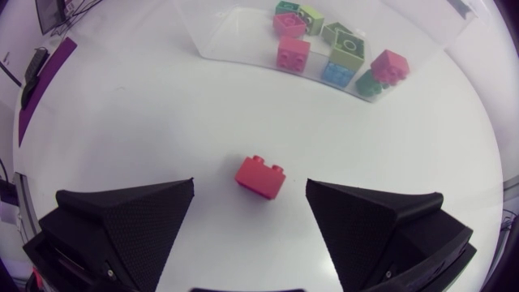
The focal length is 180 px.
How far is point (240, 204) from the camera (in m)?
0.15
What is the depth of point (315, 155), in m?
0.16
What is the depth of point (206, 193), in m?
0.15
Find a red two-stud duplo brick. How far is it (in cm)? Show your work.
Position in the image: (261, 176)
Opposite edges: (240, 166), (281, 186)
Span in pixels = √((281 - 240)² + (186 - 166)²) = 46 px
Real span ≈ 3.2 cm
Distance from the camera = focal length × real span / span in pixels = 180 × 3.2 / 46 = 12.5 cm
